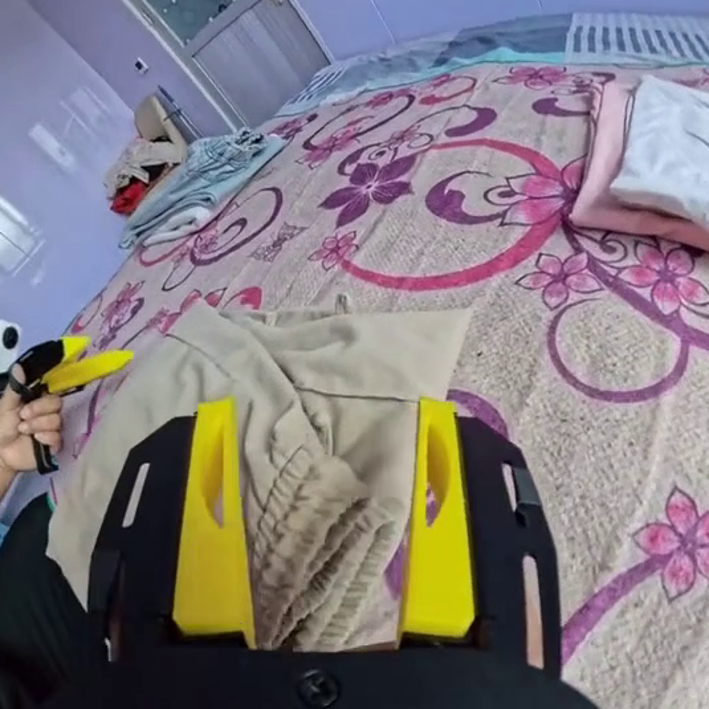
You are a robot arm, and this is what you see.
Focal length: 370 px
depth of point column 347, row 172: 51 cm
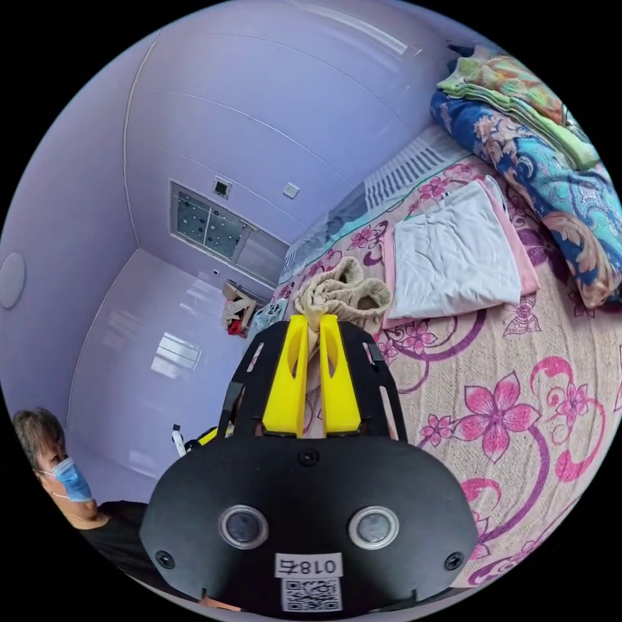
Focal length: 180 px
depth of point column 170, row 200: 129 cm
